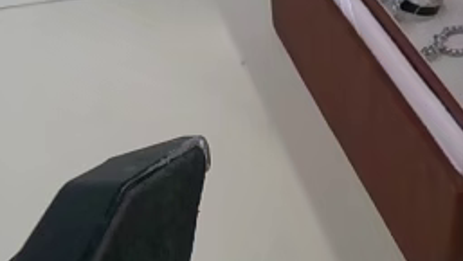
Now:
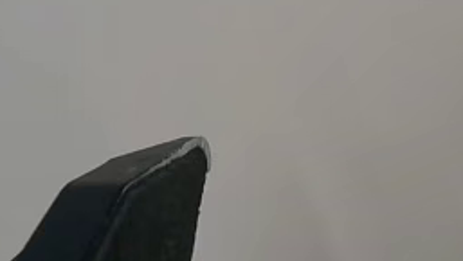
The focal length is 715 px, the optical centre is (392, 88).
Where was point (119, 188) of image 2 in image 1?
on the gripper
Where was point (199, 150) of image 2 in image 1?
on the gripper
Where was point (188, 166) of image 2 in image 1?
on the gripper
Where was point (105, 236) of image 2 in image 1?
on the gripper
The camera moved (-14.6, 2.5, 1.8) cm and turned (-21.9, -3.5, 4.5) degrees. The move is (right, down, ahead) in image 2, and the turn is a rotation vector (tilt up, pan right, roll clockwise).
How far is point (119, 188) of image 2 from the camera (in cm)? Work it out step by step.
Match in image 1: it moves with the camera, so can't triangulate
Depth ≈ 7.3 cm
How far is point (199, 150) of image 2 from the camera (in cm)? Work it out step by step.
Match in image 1: it moves with the camera, so can't triangulate
Depth ≈ 9.6 cm
